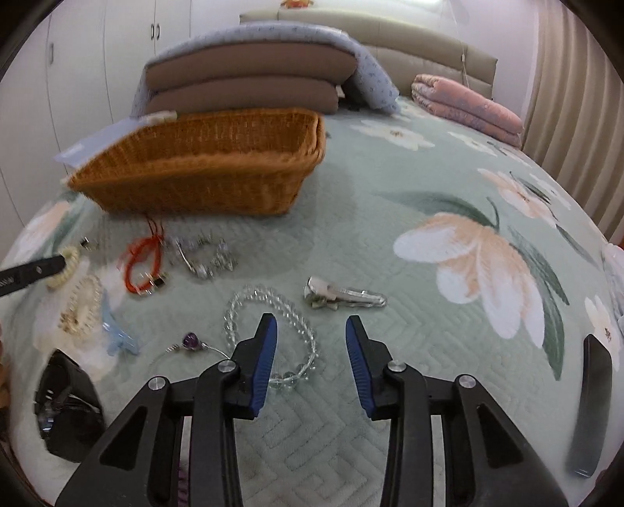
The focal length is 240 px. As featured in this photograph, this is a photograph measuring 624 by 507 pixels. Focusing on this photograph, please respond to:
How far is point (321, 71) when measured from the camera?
0.495 m

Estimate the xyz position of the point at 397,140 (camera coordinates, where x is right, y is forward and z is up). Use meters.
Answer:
(0.177, 0.423, 0.245)

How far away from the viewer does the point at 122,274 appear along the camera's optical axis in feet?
0.508

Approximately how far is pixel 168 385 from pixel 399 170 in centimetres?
34.5

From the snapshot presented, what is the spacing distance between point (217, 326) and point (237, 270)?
4.6cm

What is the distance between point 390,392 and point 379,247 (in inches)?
5.49

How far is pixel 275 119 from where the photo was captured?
0.275 meters

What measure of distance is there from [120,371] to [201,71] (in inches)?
28.43

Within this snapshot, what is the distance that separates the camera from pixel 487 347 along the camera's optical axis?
128 millimetres

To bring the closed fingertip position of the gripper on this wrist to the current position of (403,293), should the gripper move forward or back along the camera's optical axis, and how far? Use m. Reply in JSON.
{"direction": "forward", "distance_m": 0.030}

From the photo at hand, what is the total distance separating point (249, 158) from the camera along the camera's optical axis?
276 mm

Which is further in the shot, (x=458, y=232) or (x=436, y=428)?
(x=458, y=232)

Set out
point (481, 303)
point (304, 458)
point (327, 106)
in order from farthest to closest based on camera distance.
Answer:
point (327, 106) > point (481, 303) > point (304, 458)

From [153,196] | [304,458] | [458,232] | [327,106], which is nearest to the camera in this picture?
[304,458]

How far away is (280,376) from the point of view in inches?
4.61

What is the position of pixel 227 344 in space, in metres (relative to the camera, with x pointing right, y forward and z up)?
(-0.048, 0.127, -0.049)

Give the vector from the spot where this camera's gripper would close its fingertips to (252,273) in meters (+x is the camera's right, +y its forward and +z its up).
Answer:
(-0.042, 0.036, 0.027)

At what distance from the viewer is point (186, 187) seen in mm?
170

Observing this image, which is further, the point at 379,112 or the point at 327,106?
the point at 379,112

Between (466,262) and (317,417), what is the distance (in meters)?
0.178

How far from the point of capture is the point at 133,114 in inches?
21.11

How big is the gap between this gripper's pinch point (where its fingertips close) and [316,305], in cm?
2.0

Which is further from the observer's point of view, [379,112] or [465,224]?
[379,112]

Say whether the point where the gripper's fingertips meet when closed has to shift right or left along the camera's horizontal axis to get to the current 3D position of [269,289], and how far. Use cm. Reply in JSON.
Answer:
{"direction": "left", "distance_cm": 2.8}

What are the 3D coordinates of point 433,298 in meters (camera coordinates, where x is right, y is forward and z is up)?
(0.089, 0.157, -0.028)

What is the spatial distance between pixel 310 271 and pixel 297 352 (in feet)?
0.200

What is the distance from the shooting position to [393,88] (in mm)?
539
